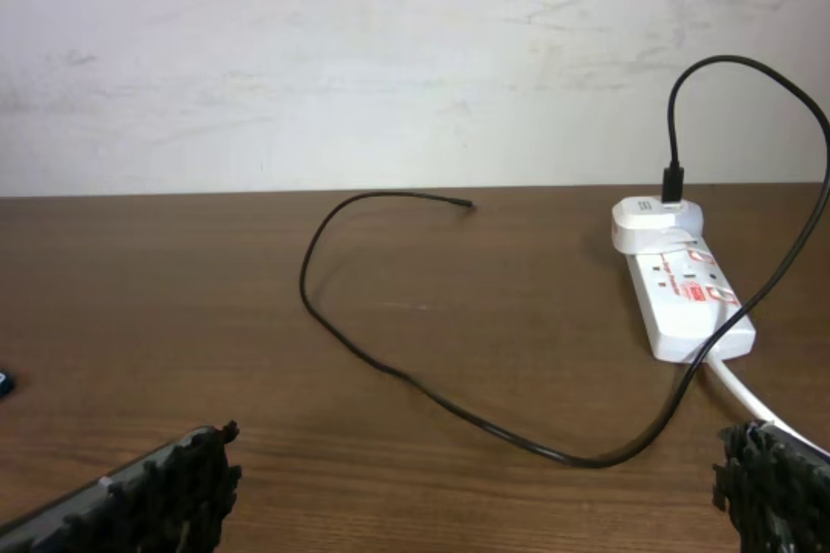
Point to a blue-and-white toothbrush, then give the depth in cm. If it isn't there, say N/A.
N/A

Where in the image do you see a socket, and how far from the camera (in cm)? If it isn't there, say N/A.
(683, 289), 36 centimetres

